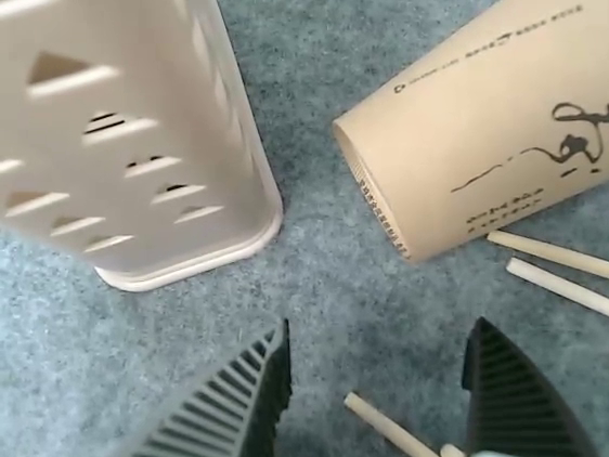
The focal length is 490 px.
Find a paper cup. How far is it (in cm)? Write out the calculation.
Location: (559, 93)
Endpoints: (485, 12), (563, 198)
Size in the image = sqrt((563 - 485)^2 + (198 - 12)^2) = 202 px
Actual size: about 5.6 cm
Depth = focal length * actual size / size in the image = 490 * 5.6 / 202 = 13.6 cm
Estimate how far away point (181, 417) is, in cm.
9.0
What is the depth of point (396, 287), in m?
0.175
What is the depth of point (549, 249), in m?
0.173
